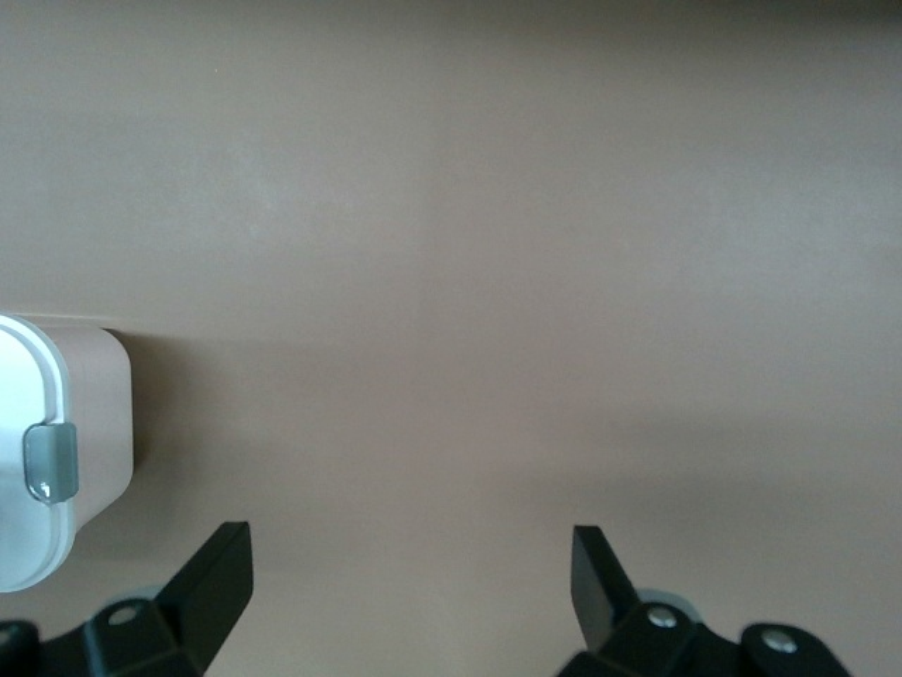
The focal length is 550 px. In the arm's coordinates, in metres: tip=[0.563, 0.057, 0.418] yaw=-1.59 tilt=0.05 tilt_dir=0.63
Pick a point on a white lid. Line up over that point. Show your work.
White lid: at (35, 426)
Spot straight below the gripper: (452, 366)
Gap right in the image ≈ -0.320 m
Gap up in the image ≈ -0.024 m
Image right, in the arm's axes = (cos(yaw), sin(yaw)) = (cos(-1.59), sin(-1.59)) = (-0.019, -1.000)
Image up, in the arm's axes = (-sin(yaw), cos(yaw)) = (1.000, -0.019)
Move = gap right × image right + gap up × image up = -0.320 × (-0.019, -1.000) + (-0.024) × (1.000, -0.019) = (-0.018, 0.320) m
New position = tip + move = (0.563, 0.057) + (-0.018, 0.320) = (0.545, 0.377) m
Length of the move = √((-0.018)² + 0.320²) = 0.321 m
Lined up to begin with (within 0.02 m)? 0.321 ≥ 0.02, so no
